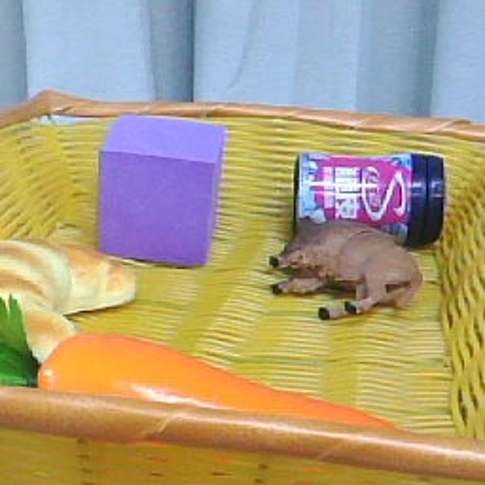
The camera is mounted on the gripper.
In image terms, the vertical direction the purple block seen at <158, 161> must move to reach the croissant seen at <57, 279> is down.
Horizontal centring requires the croissant to move toward the right.
The side of the image the croissant must move toward to reach the purple block seen at <158, 161> is the right.
